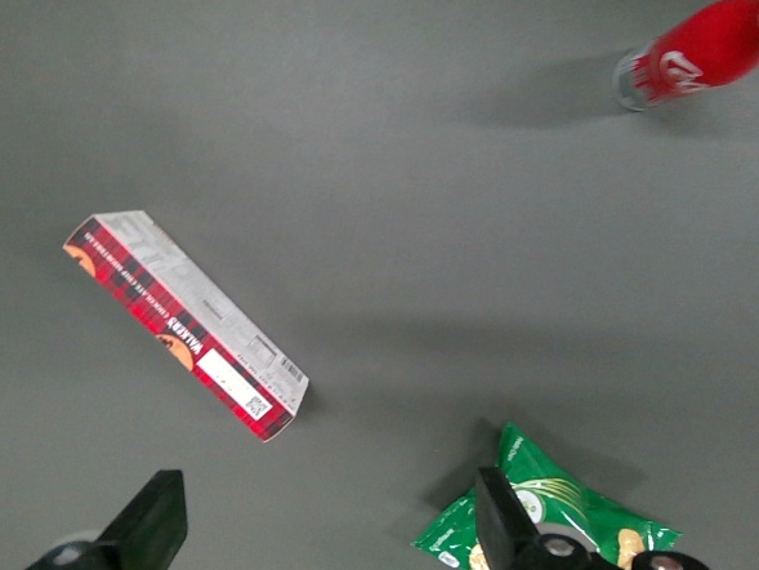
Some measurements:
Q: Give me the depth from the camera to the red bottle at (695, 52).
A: 329 mm
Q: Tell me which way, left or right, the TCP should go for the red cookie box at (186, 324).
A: left
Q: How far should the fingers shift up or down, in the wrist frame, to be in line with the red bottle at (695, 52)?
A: up: 192 mm
